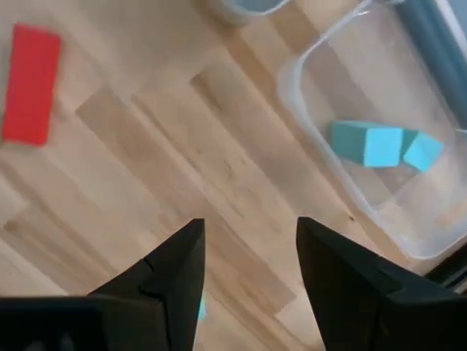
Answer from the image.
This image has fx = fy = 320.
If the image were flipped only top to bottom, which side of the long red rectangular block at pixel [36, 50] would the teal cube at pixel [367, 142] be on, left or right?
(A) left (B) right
(B) right
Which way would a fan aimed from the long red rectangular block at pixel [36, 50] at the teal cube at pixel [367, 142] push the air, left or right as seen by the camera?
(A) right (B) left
(A) right
